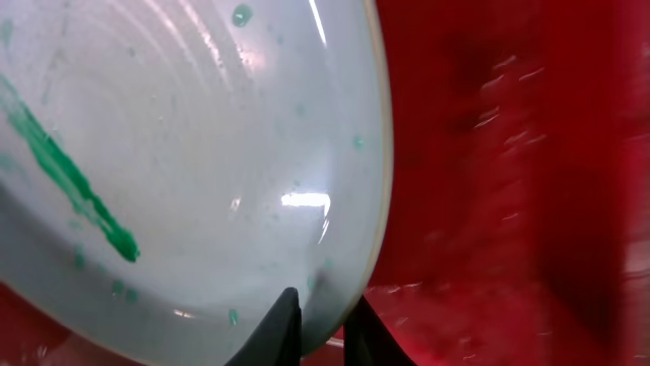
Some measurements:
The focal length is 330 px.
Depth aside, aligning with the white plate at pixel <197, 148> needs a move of 35 mm left and 41 mm up.
